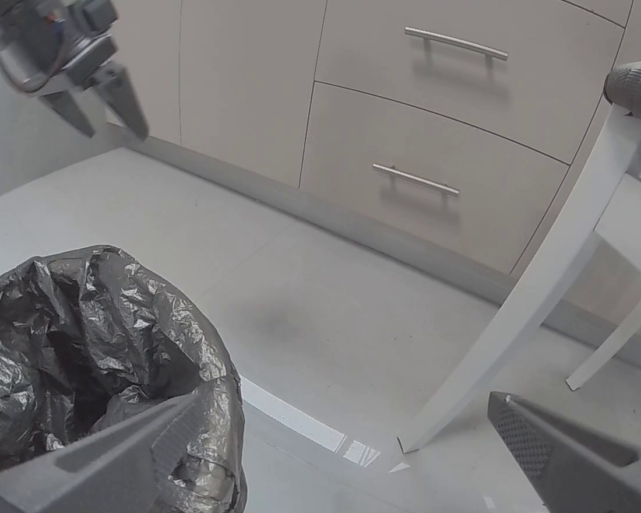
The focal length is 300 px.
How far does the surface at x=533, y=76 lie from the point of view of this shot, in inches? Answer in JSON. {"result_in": 13.0}
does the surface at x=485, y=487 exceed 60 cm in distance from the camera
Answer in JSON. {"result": false}
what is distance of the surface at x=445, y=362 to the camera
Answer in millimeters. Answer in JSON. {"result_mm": 475}
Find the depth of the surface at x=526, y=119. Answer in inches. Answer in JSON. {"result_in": 14.4}
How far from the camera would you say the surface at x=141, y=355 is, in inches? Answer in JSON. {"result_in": 6.7}
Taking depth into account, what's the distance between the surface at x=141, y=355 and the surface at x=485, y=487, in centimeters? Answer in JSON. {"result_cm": 43.6}
